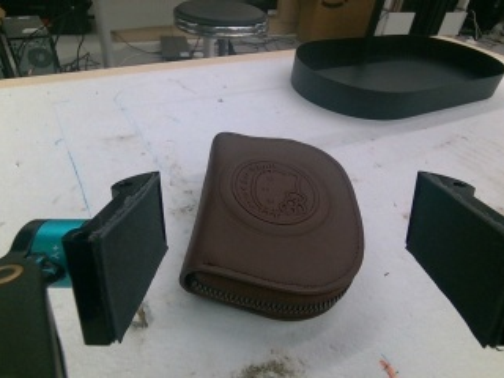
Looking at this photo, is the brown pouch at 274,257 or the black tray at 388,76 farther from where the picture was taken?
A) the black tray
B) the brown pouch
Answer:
A
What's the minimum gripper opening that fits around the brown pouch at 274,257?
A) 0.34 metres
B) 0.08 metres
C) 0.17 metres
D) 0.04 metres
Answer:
B
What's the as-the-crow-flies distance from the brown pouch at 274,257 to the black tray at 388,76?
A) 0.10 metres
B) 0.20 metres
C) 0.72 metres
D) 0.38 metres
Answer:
D
